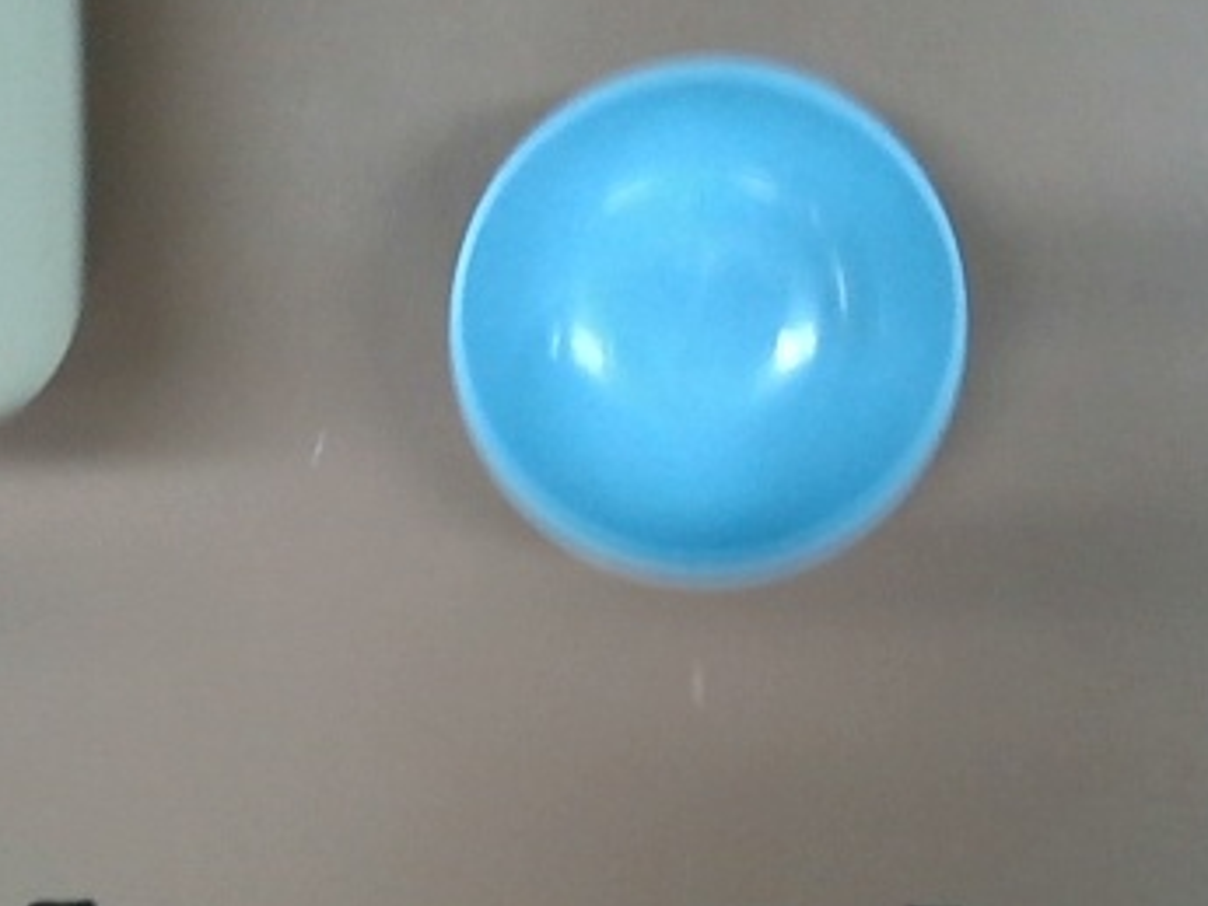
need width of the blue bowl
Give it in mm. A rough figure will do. Measured across, the blue bowl comes to 139 mm.
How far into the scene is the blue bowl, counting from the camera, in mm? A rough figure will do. Looking through the camera, the blue bowl is about 392 mm away.
